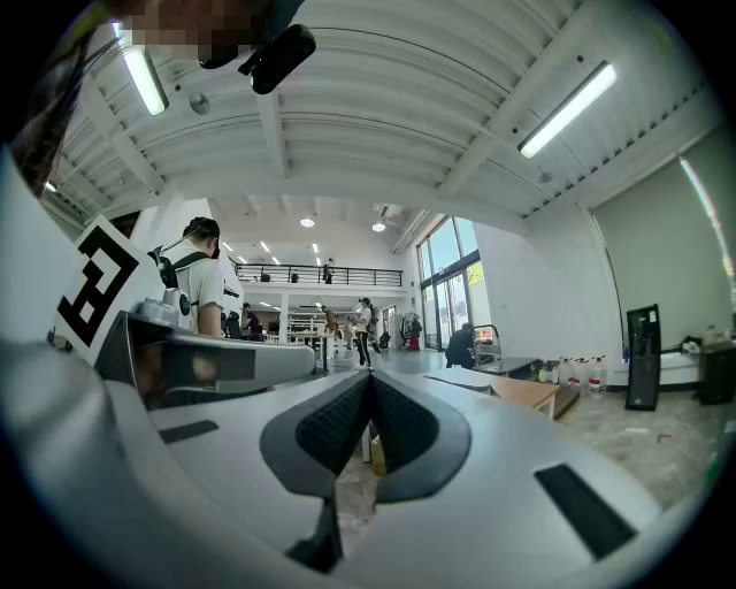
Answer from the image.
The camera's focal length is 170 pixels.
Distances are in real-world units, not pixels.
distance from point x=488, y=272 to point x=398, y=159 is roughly 314 cm
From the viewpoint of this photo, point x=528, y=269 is 251 cm away.
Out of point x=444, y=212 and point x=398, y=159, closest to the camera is point x=398, y=159.
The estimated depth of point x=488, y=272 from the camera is 347 cm.
